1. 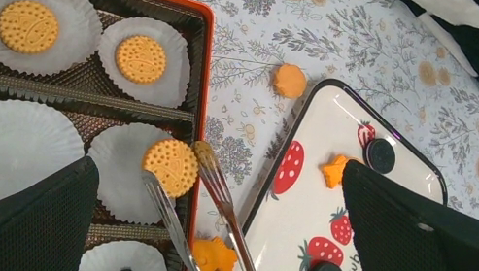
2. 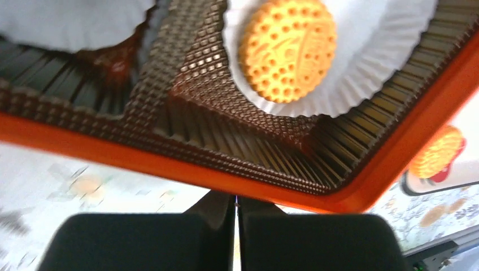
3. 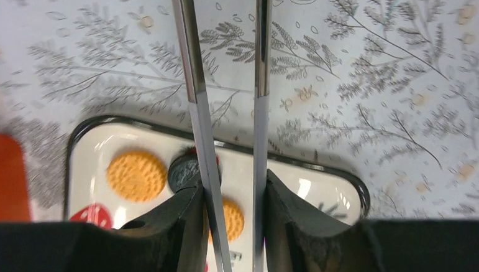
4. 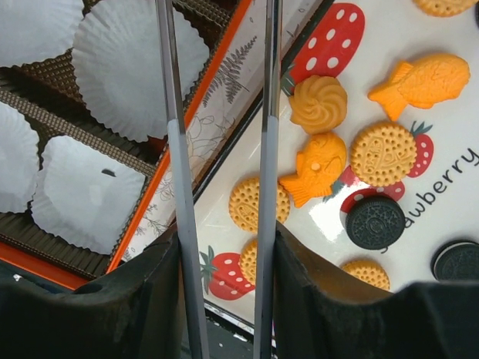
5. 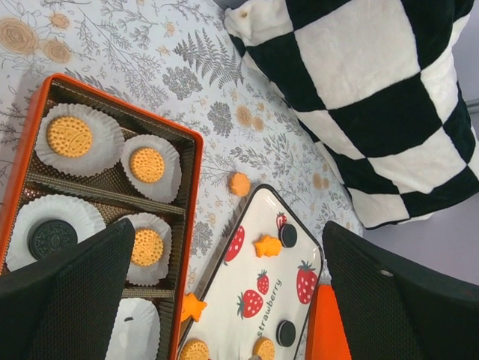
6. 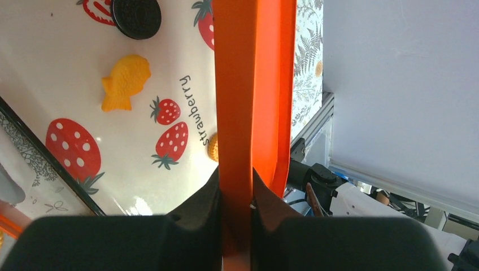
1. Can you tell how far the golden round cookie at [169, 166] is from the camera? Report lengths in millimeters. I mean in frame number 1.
330
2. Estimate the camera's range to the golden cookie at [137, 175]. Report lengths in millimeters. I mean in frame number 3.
227
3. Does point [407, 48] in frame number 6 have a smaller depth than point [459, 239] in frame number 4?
no
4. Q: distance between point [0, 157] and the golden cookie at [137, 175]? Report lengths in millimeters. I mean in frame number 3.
104
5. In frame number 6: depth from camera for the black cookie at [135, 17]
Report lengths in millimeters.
230
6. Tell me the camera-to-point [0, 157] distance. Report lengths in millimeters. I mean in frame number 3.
206
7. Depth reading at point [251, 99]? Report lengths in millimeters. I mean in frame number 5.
620
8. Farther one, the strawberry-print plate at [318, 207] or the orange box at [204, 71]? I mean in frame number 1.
strawberry-print plate
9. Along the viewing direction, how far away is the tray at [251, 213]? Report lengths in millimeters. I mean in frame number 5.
576
